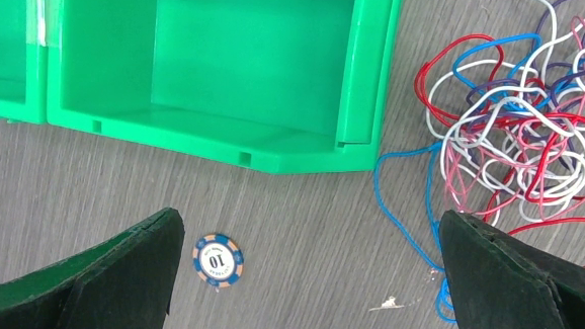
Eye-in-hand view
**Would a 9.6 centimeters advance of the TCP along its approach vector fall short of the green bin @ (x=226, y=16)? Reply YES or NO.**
YES.

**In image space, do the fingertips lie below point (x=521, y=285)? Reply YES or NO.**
NO.

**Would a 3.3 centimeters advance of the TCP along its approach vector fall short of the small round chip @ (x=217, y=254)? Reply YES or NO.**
YES.

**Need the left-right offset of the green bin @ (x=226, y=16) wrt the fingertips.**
Around 6.2 centimeters to the left.

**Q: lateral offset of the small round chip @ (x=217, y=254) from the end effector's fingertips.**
It comes to 7.5 centimeters to the left.

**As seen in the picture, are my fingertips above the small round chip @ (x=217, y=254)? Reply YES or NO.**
YES.

